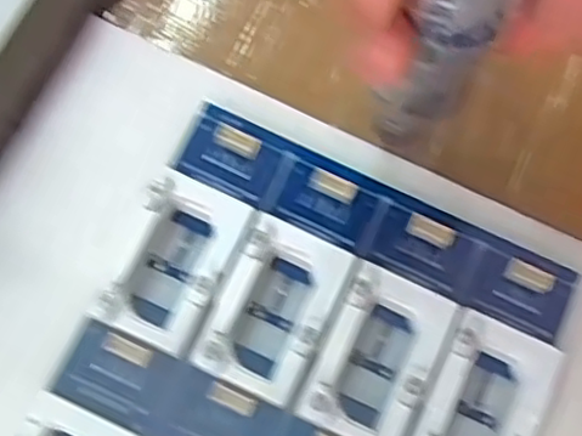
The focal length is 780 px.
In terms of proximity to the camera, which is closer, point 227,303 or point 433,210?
point 227,303

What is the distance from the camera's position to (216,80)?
1.050ft

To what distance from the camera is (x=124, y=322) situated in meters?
0.27

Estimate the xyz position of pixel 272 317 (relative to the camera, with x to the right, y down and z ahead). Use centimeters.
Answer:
(-0.7, 3.8, 29.3)

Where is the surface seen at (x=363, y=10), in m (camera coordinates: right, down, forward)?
(0.017, -0.049, 0.188)

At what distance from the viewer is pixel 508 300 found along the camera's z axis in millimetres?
299

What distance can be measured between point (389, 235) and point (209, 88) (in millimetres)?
94

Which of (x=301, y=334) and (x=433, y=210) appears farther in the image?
(x=433, y=210)

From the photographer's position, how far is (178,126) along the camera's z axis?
0.31m

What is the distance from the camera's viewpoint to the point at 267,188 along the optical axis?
308mm

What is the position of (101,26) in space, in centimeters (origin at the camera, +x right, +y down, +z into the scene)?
(-7.8, -7.8, 32.3)

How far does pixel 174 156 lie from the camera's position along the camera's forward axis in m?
0.31

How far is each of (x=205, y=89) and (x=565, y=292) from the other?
163mm

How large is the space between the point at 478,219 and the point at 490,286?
0.092ft

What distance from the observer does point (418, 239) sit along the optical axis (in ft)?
1.00

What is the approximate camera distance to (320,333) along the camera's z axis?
27.4 centimetres

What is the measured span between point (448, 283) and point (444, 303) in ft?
0.06

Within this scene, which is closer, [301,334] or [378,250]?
[301,334]

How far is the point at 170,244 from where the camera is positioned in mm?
298

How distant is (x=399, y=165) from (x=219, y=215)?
0.249ft

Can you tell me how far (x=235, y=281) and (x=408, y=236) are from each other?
7.3 centimetres
